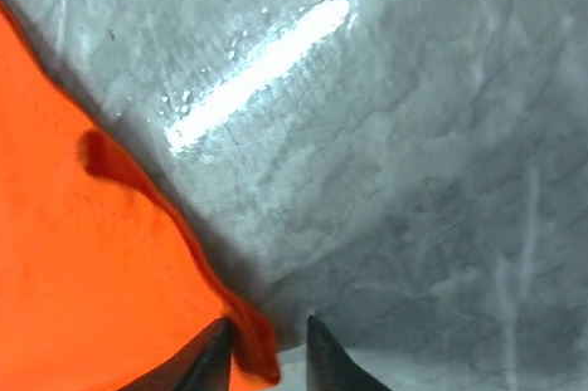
left or right from the jaws to the cloth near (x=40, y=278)	left
axial distance tip to the cloth	3.3 centimetres
